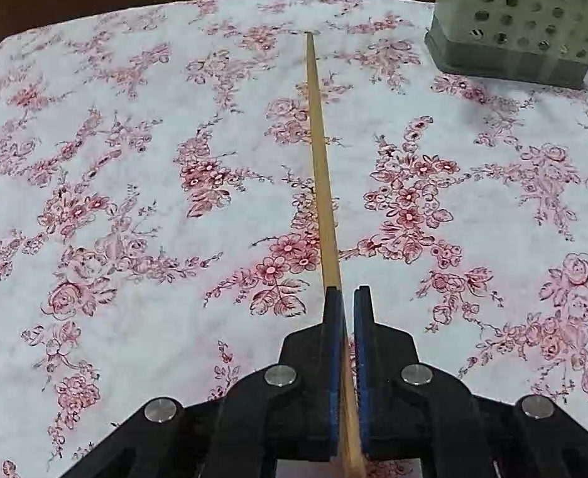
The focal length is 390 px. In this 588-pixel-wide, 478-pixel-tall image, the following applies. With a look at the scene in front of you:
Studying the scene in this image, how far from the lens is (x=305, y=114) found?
20.5cm

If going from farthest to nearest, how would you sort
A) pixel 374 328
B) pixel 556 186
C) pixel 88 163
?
pixel 88 163 > pixel 556 186 > pixel 374 328

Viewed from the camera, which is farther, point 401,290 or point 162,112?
point 162,112

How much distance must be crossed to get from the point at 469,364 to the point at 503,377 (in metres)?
0.014

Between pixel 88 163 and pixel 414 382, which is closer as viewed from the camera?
pixel 414 382

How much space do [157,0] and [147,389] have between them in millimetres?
1513

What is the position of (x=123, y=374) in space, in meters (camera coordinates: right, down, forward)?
(-0.064, 0.051, 0.129)

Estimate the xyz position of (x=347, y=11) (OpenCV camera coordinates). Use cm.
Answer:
(4.0, -18.9, 28.2)

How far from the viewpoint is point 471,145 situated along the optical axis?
187mm

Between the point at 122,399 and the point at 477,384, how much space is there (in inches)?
4.98

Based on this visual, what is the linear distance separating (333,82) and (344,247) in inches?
4.64

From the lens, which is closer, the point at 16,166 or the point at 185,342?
the point at 185,342

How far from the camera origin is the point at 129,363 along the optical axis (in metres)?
0.131

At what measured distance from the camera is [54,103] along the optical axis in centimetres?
22.7

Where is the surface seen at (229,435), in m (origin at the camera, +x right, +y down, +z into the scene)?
(-0.013, 0.036, 0.065)

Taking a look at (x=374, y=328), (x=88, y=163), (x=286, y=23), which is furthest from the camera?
(x=286, y=23)

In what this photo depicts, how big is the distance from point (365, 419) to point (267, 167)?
0.439ft

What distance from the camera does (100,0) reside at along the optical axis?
3.888 ft

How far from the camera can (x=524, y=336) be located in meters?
0.128

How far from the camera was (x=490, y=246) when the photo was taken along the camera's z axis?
5.97 inches

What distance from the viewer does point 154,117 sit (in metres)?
0.209

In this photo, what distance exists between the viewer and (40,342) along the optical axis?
0.134 metres

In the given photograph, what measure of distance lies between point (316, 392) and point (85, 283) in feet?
0.391
